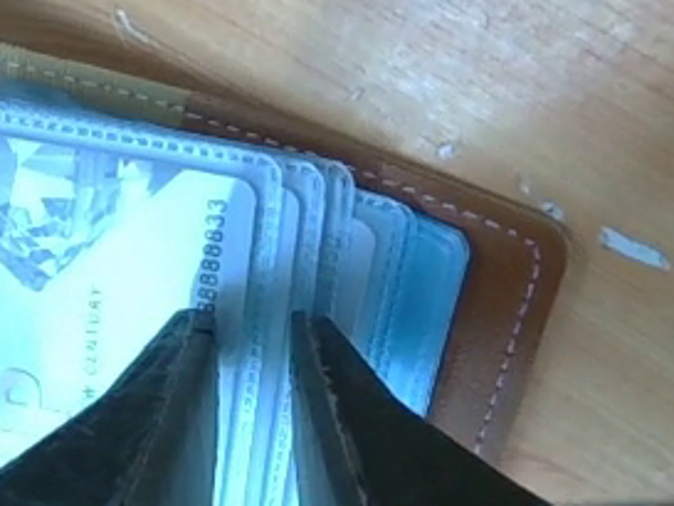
For this image, is the surface at column 569, row 339 less than 90 mm away from the camera?
no
Estimate the camera's range to the surface at column 618, row 156. Tell me briefly.
The surface at column 618, row 156 appears at a camera distance of 131 mm.
Please tell me the depth of the surface at column 645, row 383 as seen from the camera. Tell me briefly.
In camera coordinates, the surface at column 645, row 383 has a depth of 141 mm.
